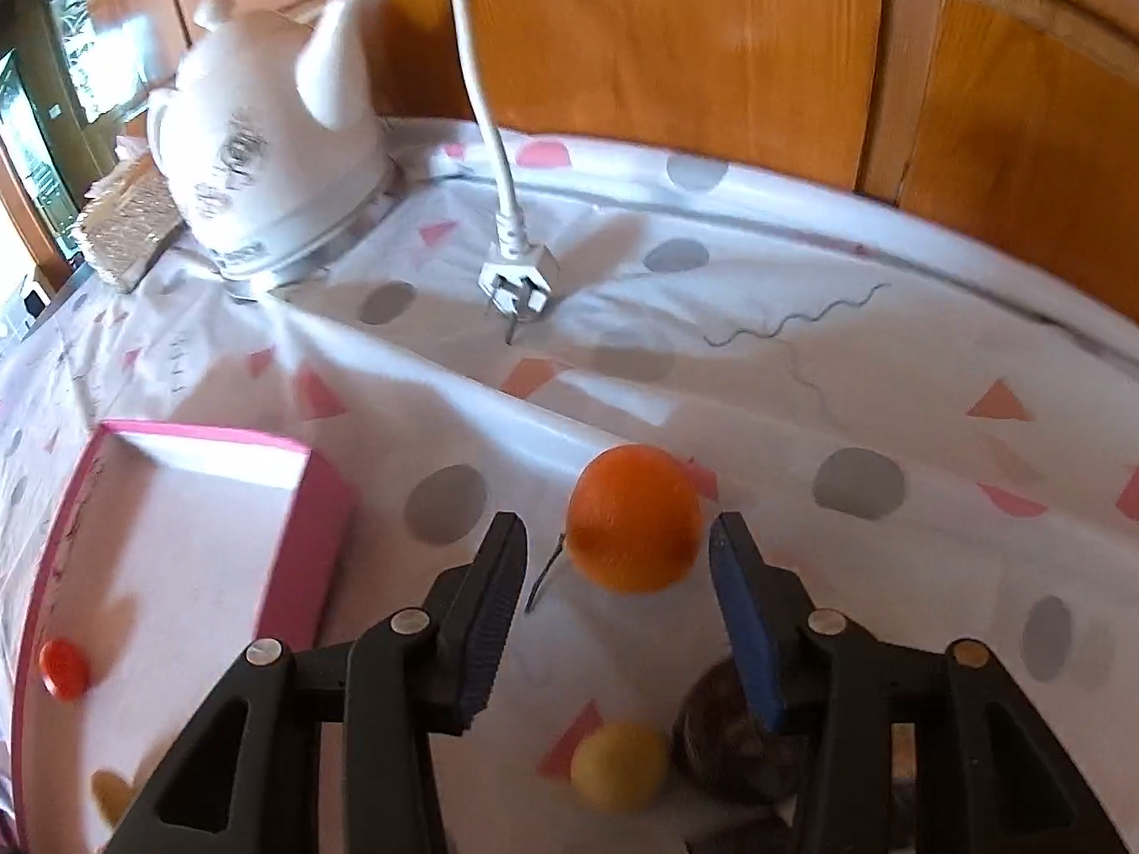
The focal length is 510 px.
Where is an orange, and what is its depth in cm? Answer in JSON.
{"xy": [634, 518], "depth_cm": 12.1}
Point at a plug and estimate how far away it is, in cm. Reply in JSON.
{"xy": [517, 285], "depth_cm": 20.8}
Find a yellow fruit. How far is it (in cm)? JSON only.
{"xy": [620, 765], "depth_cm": 9.6}
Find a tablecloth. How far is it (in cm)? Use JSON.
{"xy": [917, 392], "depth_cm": 17.5}
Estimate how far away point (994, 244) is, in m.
0.195
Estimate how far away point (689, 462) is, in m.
0.155
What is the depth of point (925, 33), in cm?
14.8
